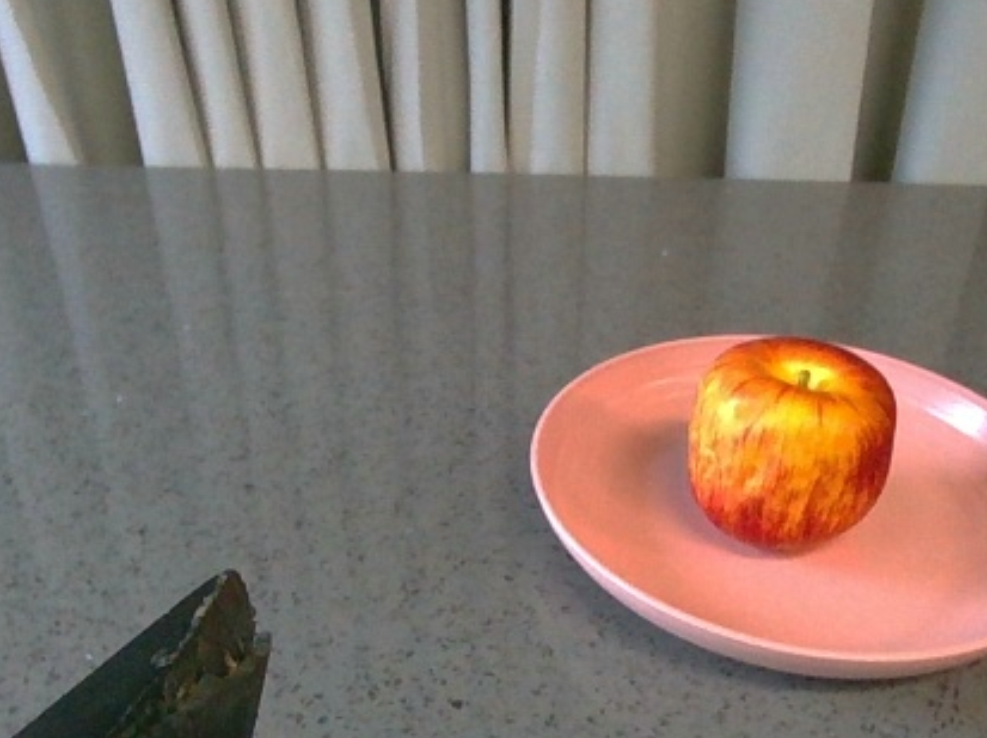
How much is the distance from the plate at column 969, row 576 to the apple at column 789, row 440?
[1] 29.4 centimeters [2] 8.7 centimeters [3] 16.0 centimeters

2

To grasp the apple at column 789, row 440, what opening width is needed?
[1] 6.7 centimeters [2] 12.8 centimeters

1

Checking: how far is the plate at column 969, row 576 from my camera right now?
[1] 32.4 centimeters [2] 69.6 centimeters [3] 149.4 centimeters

1

